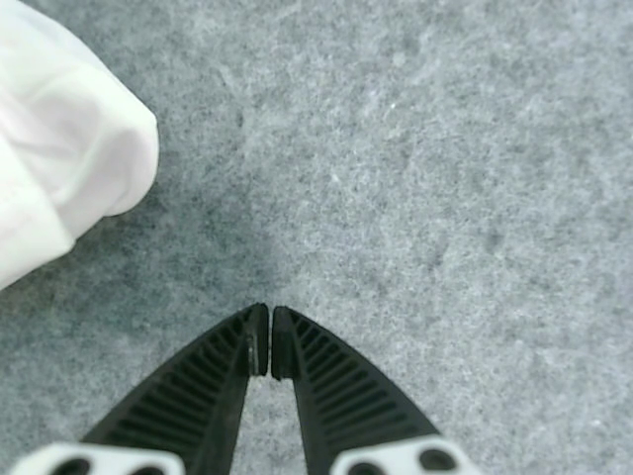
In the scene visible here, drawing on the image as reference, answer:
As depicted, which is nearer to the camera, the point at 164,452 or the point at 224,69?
the point at 164,452

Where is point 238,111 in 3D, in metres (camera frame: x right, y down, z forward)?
(-0.022, -0.036, 0.134)

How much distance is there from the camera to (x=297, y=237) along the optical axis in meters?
0.135

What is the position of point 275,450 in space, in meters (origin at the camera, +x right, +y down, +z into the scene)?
(-0.011, 0.068, 0.141)

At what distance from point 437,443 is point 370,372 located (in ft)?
0.078

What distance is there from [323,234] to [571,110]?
0.257 ft

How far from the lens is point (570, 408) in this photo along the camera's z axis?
0.134m

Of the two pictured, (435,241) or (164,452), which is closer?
(164,452)

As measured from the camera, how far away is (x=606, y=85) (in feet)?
0.416

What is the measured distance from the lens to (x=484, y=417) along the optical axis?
5.34 inches

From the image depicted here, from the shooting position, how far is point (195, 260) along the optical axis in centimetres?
13.8

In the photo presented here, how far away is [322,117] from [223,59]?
3.4 cm

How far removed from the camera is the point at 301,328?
0.116m

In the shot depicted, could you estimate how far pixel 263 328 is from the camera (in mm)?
123

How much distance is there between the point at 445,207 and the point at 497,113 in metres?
0.030

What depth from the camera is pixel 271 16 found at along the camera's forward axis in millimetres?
131

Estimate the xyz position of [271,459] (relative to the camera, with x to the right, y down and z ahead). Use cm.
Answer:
(-1.3, 7.1, 14.2)

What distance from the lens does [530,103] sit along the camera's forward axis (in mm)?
128

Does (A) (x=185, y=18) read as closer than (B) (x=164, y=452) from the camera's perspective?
No

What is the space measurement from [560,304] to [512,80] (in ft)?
0.216
